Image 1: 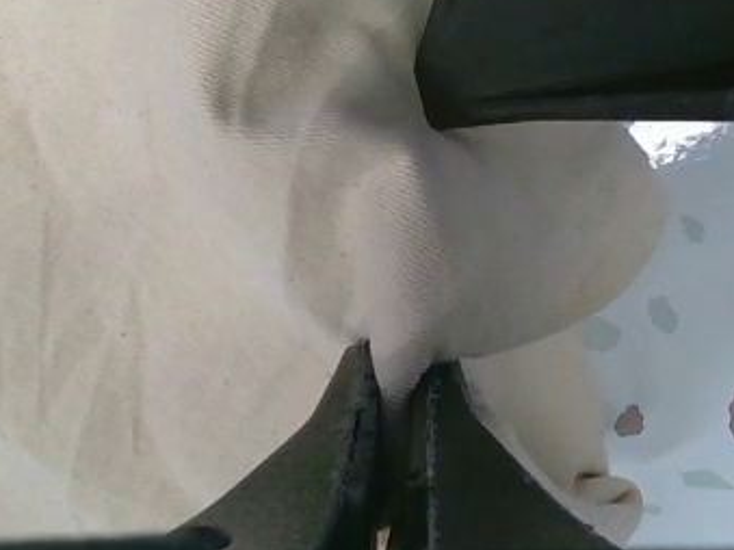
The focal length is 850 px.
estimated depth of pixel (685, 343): 23 centimetres
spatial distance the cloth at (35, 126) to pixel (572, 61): 15 centimetres
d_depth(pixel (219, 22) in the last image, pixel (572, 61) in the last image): 4 centimetres
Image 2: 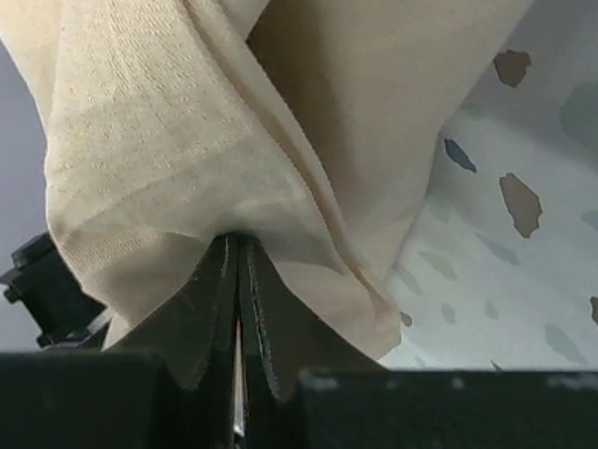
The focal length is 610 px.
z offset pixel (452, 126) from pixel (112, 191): 5 centimetres
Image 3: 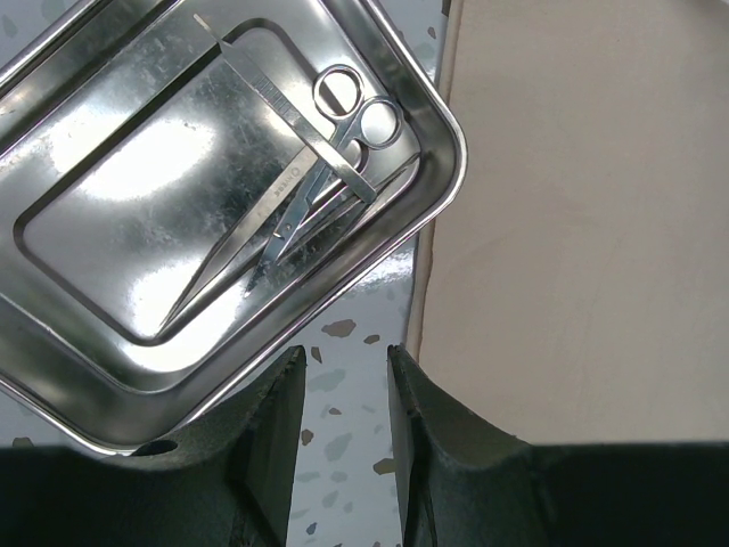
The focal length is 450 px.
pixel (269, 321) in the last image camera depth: 26 centimetres
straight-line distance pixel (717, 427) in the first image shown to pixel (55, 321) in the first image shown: 19 centimetres
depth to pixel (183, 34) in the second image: 9 centimetres
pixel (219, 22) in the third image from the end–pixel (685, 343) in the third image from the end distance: 15 centimetres
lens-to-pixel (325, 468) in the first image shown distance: 9 centimetres
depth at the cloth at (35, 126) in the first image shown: 21 centimetres
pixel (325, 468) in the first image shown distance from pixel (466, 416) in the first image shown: 2 centimetres
